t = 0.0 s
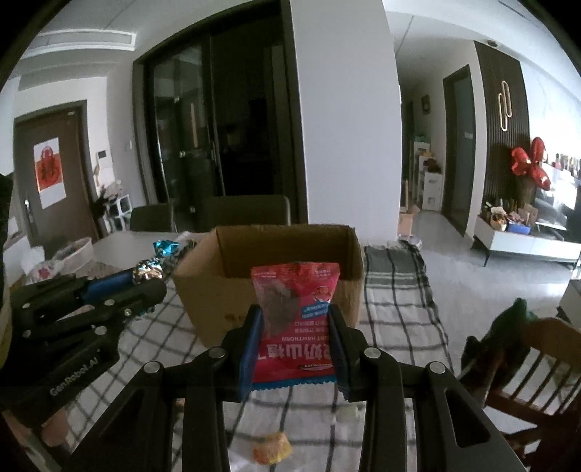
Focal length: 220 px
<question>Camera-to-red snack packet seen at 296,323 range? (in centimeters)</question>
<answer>11.0</answer>
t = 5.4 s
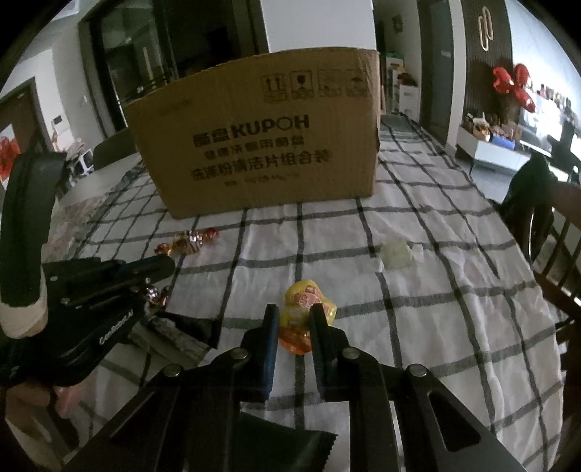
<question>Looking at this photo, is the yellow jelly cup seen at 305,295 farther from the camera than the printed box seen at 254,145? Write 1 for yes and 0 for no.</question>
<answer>0</answer>
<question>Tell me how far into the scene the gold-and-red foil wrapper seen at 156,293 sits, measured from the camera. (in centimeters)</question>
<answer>15.6</answer>
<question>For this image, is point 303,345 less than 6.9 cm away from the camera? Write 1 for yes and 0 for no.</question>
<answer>0</answer>
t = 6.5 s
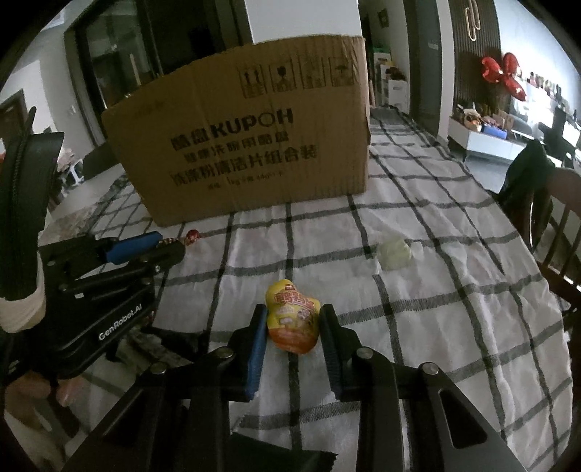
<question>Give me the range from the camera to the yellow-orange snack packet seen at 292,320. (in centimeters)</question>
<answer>10.9</answer>
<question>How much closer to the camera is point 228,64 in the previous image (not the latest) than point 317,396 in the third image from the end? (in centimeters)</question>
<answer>12.4</answer>
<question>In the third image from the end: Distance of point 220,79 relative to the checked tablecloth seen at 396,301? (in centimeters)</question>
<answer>180.5</answer>
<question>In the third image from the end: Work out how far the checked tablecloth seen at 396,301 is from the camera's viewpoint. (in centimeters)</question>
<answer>38.9</answer>
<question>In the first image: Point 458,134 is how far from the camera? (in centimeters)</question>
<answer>211.0</answer>
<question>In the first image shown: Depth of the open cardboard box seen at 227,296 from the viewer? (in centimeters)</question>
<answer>24.8</answer>
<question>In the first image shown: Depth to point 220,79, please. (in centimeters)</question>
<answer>126.6</answer>
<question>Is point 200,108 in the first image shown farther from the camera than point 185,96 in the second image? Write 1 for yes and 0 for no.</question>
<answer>1</answer>
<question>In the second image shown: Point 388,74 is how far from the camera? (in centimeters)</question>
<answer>248.5</answer>
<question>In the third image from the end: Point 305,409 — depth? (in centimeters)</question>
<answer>22.8</answer>
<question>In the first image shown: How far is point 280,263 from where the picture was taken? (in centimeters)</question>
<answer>38.4</answer>
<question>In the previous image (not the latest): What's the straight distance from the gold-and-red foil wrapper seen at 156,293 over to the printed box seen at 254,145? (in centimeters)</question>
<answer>15.0</answer>
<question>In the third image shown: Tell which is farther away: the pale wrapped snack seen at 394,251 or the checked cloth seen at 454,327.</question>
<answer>pale wrapped snack</answer>
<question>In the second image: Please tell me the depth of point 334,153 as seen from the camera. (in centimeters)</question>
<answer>18.4</answer>
